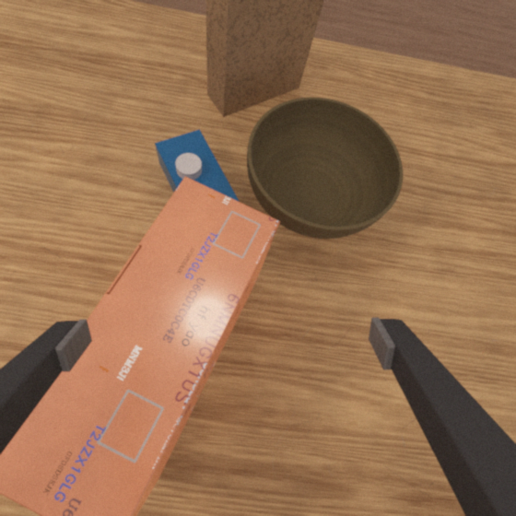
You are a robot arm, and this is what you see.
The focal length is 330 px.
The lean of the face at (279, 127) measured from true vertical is 20°.
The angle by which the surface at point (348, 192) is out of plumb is 53°.
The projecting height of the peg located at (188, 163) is 10 mm.
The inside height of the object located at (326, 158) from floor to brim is 59 mm.
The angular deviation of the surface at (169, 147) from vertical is 90°.
